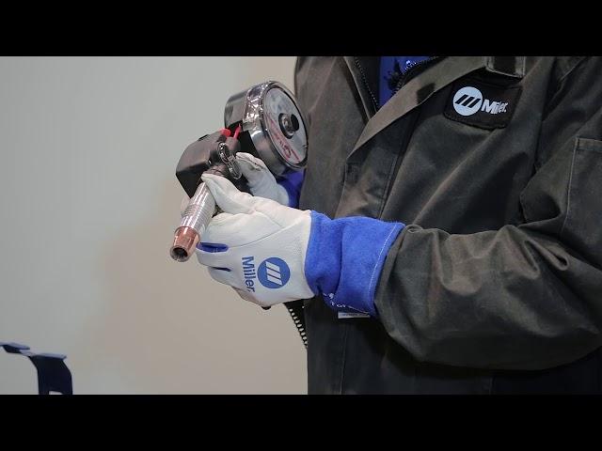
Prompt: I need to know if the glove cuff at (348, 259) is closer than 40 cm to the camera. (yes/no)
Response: No.

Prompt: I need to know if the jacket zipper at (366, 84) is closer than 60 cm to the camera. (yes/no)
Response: No.

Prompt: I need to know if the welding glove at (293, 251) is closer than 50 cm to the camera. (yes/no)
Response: No.

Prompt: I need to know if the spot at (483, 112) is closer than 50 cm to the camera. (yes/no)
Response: No.

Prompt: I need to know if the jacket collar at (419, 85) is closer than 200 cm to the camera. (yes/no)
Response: Yes.

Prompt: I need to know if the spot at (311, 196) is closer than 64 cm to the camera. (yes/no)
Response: No.

